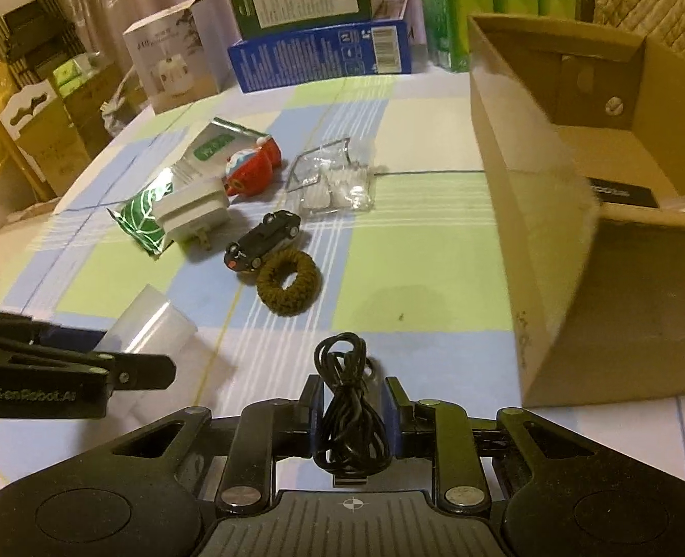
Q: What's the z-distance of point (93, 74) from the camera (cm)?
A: I'd estimate 103.6 cm.
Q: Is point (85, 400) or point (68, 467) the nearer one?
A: Point (68, 467) is closer to the camera.
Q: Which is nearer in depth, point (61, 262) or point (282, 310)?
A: The nearer one is point (282, 310).
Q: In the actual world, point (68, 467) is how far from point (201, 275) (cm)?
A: ~25.9 cm
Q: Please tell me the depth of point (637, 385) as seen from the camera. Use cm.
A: Point (637, 385) sits about 14.9 cm away.
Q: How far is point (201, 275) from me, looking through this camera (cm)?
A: About 30.1 cm.
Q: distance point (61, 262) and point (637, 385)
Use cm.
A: Close to 54.4 cm.
